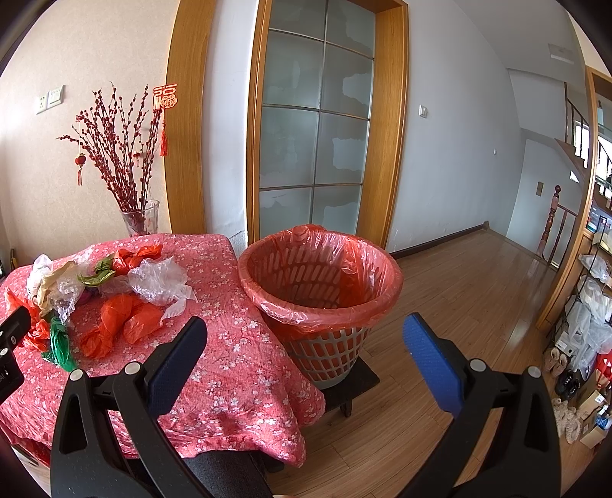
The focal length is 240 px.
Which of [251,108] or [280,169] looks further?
[280,169]

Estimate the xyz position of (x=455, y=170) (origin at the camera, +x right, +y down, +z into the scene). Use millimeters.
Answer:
(1456, -762, 1863)

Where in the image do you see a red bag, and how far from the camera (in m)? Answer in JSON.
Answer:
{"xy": [367, 276], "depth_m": 0.487}

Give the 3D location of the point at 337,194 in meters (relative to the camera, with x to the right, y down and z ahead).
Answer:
(0.231, -0.402, 1.691)

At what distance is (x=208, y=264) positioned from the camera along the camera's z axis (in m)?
0.390

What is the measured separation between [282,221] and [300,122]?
658mm

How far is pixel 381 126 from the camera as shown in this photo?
1.432 meters

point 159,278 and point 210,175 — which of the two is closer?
point 159,278

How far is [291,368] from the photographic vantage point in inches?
9.76

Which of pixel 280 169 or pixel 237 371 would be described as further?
pixel 280 169

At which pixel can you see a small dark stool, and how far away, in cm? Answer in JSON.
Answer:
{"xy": [356, 379], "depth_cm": 47.8}

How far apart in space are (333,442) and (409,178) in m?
1.676

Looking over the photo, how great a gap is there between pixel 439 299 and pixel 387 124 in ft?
4.153

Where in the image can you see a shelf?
(577, 285)

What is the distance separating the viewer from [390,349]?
3.546 feet

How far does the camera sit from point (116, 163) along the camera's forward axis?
0.488 metres

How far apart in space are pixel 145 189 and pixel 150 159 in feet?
0.318

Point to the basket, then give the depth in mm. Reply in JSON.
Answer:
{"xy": [325, 345], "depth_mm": 347}

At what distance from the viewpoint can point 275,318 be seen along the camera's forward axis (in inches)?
11.80

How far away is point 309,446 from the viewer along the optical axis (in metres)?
0.653

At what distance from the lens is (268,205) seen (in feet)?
4.826
